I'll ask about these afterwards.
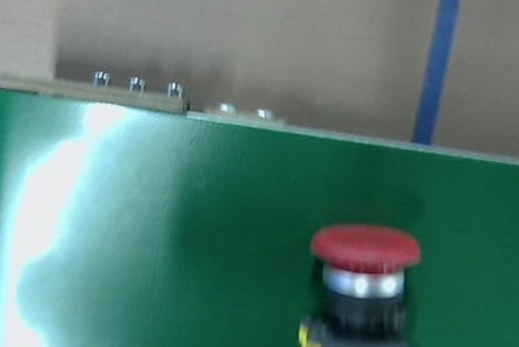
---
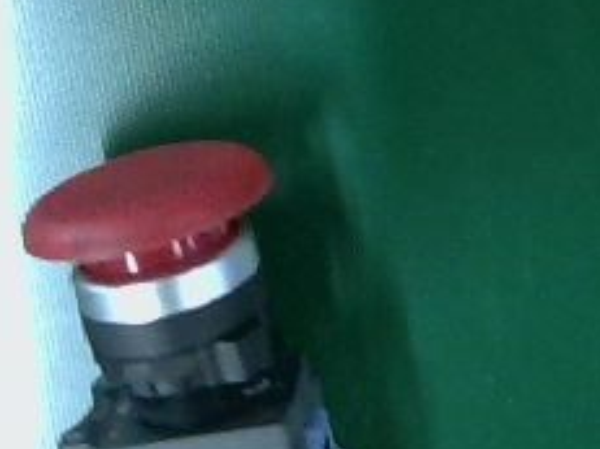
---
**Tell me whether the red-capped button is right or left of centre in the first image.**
right

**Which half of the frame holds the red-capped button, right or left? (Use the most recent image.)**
left

